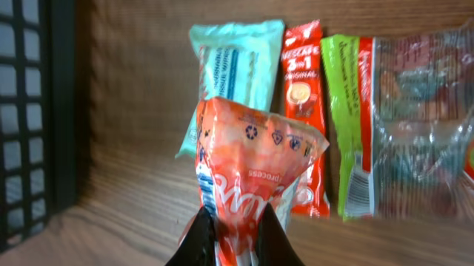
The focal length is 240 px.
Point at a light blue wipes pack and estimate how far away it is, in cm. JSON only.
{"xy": [238, 48], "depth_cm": 19.9}
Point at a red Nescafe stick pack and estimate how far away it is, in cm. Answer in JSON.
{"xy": [301, 48], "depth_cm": 18.2}
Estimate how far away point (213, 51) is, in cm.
20.5
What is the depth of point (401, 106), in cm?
15.9
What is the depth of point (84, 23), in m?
0.29
